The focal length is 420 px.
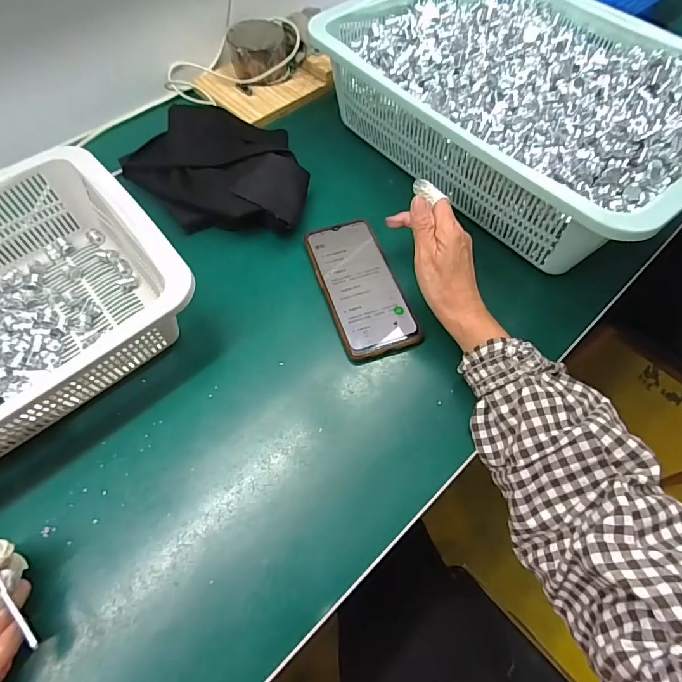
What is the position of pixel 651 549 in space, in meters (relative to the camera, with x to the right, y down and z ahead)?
(0.201, 0.135, 0.271)

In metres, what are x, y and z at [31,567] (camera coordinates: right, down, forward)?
(-0.231, 0.169, 0.313)

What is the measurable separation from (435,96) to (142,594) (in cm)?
53.3

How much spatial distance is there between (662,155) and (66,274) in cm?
60.4

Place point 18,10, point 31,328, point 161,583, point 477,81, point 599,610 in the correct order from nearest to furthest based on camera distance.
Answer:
point 599,610, point 161,583, point 31,328, point 477,81, point 18,10

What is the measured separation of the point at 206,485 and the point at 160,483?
0.039 m

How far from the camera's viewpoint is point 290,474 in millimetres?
354

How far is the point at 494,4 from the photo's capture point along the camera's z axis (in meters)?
0.532

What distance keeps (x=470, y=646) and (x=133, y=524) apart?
1.318 feet

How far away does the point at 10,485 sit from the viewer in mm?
362

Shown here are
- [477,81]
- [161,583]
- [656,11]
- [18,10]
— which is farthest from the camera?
[656,11]

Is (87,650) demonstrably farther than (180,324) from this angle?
No

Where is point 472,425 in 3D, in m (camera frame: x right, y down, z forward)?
(0.113, 0.073, 0.362)

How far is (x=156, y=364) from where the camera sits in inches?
15.75

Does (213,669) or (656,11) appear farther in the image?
(656,11)

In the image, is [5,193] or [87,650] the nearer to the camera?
[87,650]

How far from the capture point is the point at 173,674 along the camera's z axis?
289 millimetres

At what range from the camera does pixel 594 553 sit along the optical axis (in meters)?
0.274

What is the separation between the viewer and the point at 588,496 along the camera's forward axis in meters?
0.311

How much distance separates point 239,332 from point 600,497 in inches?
13.09

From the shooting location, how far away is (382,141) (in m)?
0.523

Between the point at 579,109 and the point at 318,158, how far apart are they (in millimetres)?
295

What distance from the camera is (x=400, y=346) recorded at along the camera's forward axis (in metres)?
0.405
